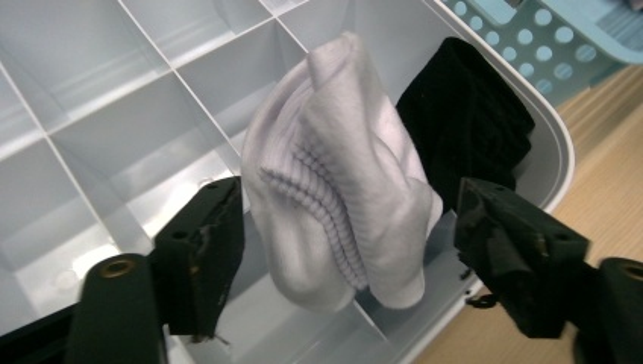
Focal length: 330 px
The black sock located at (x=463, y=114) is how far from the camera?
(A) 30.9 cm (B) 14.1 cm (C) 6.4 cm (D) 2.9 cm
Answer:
B
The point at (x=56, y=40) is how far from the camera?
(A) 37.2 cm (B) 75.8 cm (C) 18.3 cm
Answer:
C
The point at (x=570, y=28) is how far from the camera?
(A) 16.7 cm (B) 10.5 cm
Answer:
A
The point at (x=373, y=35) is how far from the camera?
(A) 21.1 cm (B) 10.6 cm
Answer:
A
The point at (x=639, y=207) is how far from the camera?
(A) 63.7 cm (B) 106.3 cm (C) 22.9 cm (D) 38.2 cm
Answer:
C
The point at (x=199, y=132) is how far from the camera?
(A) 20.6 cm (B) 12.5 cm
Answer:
A
